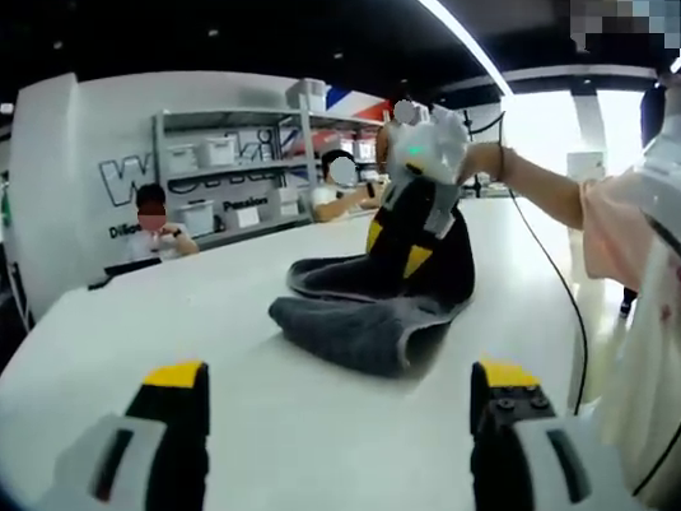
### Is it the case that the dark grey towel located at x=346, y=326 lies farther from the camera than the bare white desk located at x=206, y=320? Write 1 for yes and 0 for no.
0

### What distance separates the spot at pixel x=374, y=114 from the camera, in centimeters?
477 cm

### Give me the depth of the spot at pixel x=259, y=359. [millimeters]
275 mm

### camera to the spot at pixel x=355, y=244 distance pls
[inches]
31 in

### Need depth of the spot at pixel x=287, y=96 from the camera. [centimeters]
318 cm

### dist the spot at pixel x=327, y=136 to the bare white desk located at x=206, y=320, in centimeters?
418 cm

